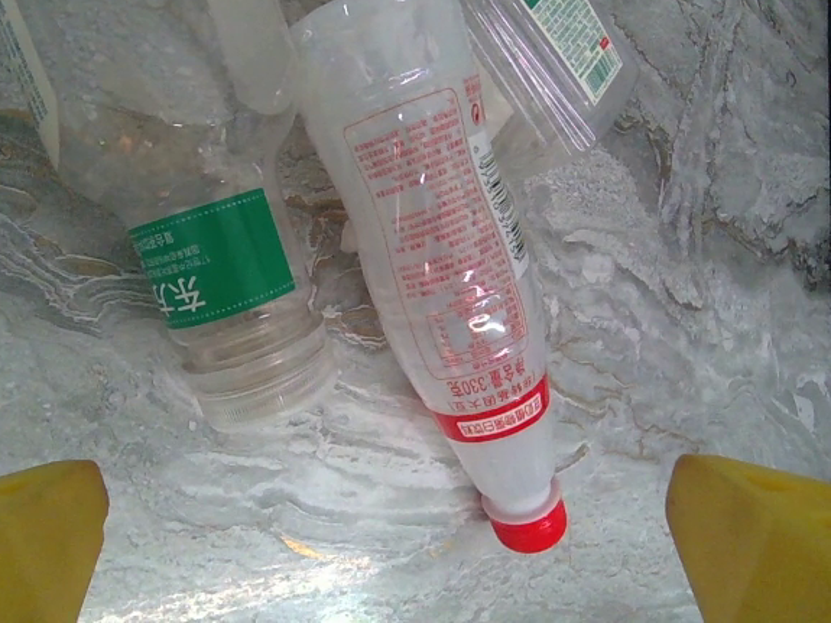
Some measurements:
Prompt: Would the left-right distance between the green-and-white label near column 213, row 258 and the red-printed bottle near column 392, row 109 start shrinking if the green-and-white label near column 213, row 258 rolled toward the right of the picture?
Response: Yes.

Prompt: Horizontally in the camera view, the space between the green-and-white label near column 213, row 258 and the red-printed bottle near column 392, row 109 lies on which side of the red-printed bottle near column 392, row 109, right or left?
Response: Left.

